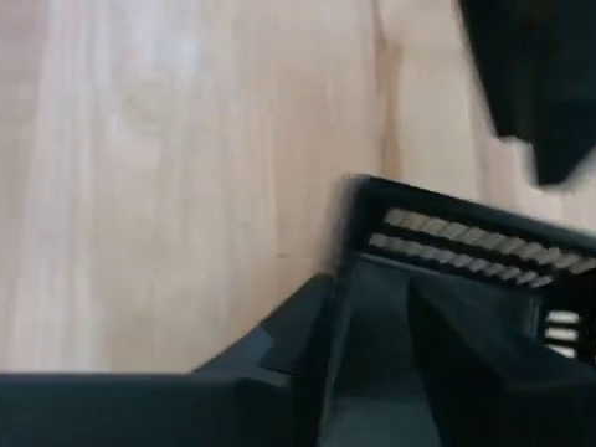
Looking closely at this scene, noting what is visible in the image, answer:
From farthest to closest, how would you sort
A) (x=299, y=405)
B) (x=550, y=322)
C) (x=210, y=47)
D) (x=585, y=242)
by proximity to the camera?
(x=210, y=47) → (x=550, y=322) → (x=585, y=242) → (x=299, y=405)

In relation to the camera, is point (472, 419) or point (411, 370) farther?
point (411, 370)

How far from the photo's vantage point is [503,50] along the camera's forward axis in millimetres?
108

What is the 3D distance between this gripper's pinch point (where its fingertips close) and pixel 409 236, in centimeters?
3.3

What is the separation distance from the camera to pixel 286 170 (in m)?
0.175

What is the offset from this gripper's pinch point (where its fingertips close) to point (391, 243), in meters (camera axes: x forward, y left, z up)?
(0.032, -0.013, 0.013)

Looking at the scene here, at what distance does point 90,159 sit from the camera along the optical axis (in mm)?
164

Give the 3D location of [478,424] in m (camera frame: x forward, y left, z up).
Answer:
(0.065, -0.031, -0.034)

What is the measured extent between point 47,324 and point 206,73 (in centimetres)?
11.6

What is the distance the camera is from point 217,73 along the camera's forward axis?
0.179 meters

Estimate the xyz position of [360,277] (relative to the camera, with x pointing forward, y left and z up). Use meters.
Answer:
(0.156, -0.025, -0.021)

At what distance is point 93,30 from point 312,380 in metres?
0.172

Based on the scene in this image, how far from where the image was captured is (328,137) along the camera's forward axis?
18.1 cm

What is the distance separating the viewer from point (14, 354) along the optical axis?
14.8 centimetres

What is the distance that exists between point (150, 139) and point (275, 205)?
0.186 feet

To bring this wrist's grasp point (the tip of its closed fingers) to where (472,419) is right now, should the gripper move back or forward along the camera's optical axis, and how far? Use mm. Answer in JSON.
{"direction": "back", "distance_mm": 41}

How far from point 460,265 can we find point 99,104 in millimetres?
155

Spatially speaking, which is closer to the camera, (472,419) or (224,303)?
(472,419)

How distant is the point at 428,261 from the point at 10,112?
0.170m

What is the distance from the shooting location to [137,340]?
154mm

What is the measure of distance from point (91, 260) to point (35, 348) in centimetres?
3.5

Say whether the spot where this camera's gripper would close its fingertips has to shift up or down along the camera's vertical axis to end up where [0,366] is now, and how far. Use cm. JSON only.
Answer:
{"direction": "down", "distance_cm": 3.0}

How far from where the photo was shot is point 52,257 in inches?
6.12

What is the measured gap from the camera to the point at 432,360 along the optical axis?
0.276ft

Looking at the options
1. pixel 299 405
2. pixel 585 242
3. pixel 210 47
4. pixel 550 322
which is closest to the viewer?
pixel 299 405

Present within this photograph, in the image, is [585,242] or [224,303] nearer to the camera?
[585,242]

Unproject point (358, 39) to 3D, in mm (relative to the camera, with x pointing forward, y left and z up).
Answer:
(193, -30, 90)
